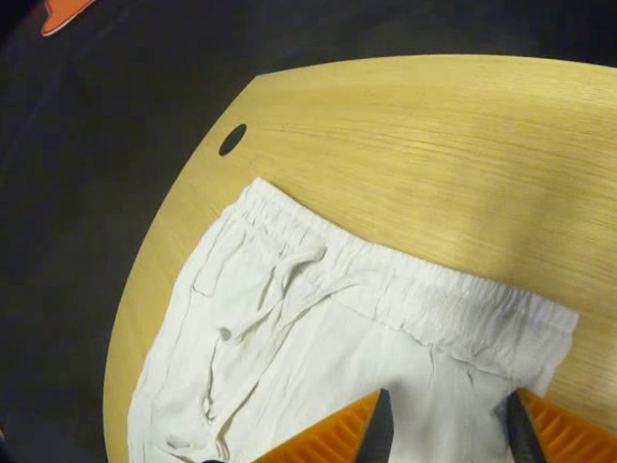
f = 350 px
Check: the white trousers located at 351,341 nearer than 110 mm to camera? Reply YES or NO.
NO
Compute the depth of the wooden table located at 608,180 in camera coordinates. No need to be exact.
~123 mm
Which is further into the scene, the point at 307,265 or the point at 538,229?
The point at 307,265
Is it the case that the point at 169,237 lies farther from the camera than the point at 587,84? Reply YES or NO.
YES
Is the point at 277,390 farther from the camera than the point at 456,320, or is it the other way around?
The point at 277,390
